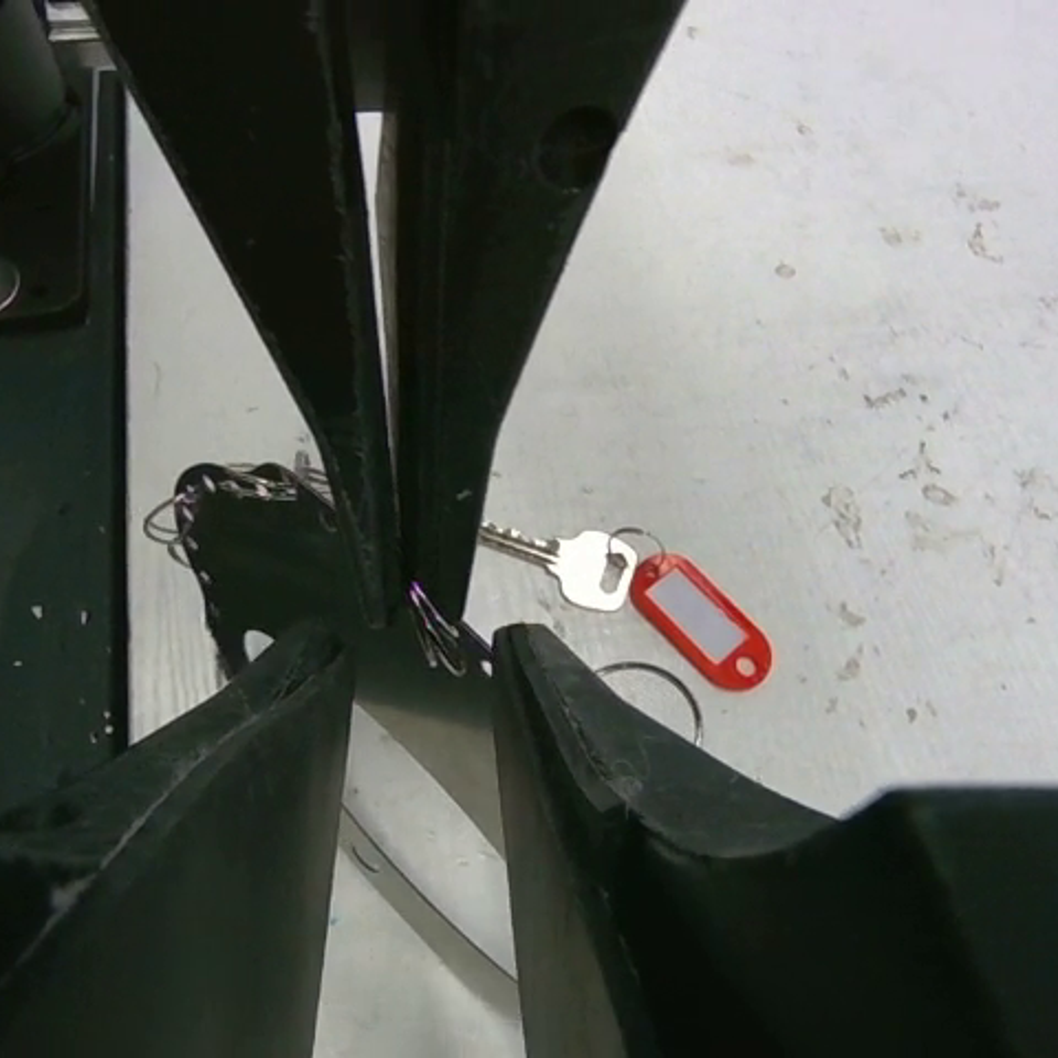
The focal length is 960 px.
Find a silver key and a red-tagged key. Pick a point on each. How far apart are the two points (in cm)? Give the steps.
Silver key: pixel (591, 563), depth ~ 29.7 cm
Red-tagged key: pixel (675, 596), depth ~ 29.1 cm
Gap across the image ~ 2.6 cm
Depth gap = 29.7 - 29.1 = 0.6 cm
Straight-line distance = sqrt(gap across the image**2 + depth gap**2) = sqrt(2.6**2 + 0.6**2) = 2.7 cm
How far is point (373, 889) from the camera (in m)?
0.254
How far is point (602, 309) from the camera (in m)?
0.343
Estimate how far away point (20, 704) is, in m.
0.278
